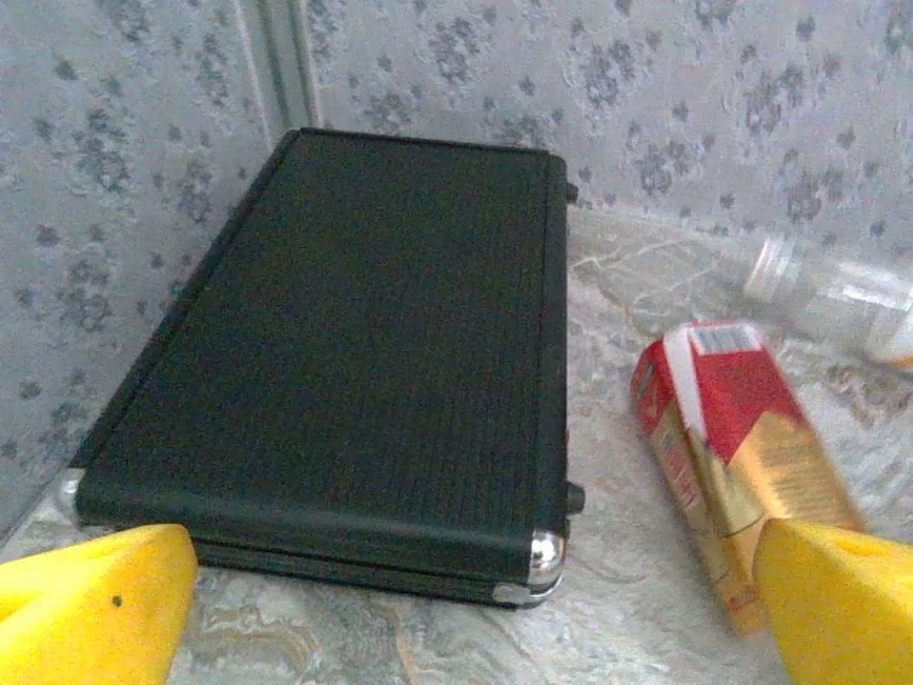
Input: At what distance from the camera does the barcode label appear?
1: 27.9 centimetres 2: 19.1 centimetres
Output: 1: 27.9 centimetres
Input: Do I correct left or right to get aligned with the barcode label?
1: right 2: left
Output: 1: right
